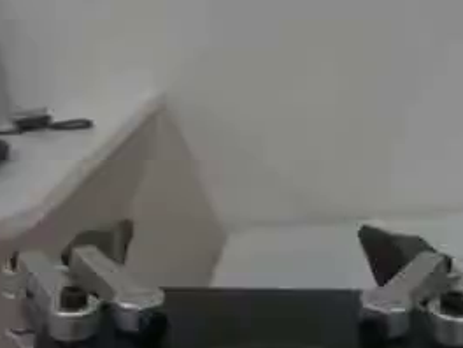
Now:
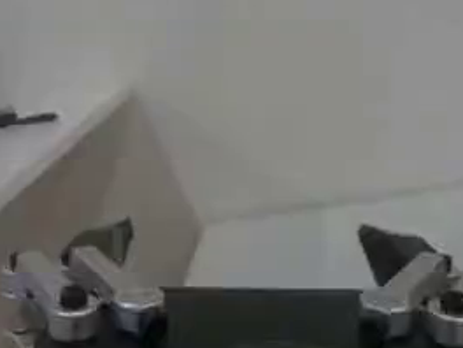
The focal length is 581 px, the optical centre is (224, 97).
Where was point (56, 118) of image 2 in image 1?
[92, 126]
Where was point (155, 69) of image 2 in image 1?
[185, 77]
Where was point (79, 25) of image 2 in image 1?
[113, 31]
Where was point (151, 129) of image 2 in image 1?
[179, 135]
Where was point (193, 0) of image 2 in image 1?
[227, 12]
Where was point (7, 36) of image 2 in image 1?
[43, 38]
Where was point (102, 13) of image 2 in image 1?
[136, 20]
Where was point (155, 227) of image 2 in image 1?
[178, 231]
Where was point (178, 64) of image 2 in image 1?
[208, 73]
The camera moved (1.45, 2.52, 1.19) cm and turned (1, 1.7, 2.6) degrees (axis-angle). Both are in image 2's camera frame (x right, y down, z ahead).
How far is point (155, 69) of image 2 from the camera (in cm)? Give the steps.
Same point in image 1: (185, 77)
Lens distortion: small
Without the rotation = (185, 77) rotated by (-1, -1.7, -2.6) degrees = (167, 89)
Disparity in y = 89 - 69 = 20 px
Pixels from centre = 89 - 97 = -8 px
Depth = (focal length * move down - pixels from centre * move ahead) / disparity = (581 * 2.52 - (-8) * 1.19) / 20 = (1464.12 - (-9.52)) / 20 = 1473.64 / 20 = 73.7 cm
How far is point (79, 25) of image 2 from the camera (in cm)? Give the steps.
Same point in image 1: (113, 31)
Lens distortion: small
Without the rotation = (113, 31) rotated by (-1, -1.7, -2.6) degrees = (93, 46)
Disparity in y = 46 - 25 = 21 px
Pixels from centre = 46 - 97 = -51 px
Depth = (focal length * move down - pixels from centre * move ahead) / disparity = (581 * 2.52 - (-51) * 1.19) / 21 = (1464.12 - (-60.69)) / 21 = 1524.81 / 21 = 72.6 cm
